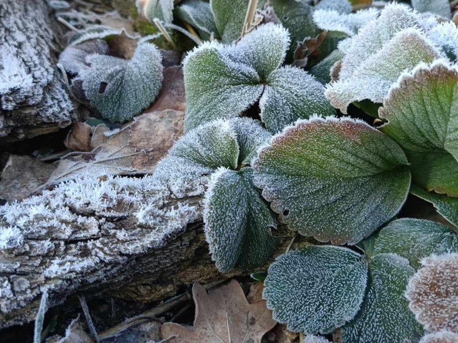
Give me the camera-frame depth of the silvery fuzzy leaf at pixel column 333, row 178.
Looks like 25.0 cm.

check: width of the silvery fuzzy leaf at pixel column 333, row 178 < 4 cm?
nope

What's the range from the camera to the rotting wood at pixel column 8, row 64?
About 31.4 cm.

